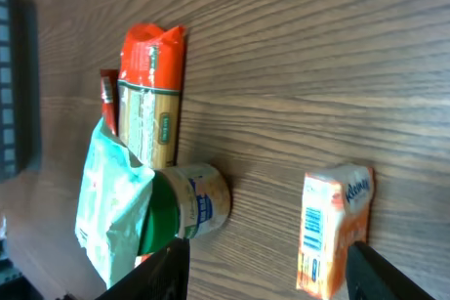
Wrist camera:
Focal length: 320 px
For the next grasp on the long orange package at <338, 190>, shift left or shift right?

Hmm, right.

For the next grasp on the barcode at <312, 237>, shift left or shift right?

Hmm, right.

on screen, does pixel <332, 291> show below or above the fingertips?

In the shot, pixel <332, 291> is below the fingertips.

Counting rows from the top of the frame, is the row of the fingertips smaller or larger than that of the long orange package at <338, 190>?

The row number is larger for the fingertips.

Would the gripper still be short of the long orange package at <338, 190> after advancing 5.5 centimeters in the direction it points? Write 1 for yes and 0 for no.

1

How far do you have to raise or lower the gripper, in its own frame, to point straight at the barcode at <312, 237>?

The gripper should go 5.7 centimeters down.

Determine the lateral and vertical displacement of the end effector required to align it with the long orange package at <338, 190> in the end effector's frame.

It's 3.7 centimeters right and 2.6 centimeters down.

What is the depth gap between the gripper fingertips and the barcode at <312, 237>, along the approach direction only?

7.2 centimeters along the approach axis.

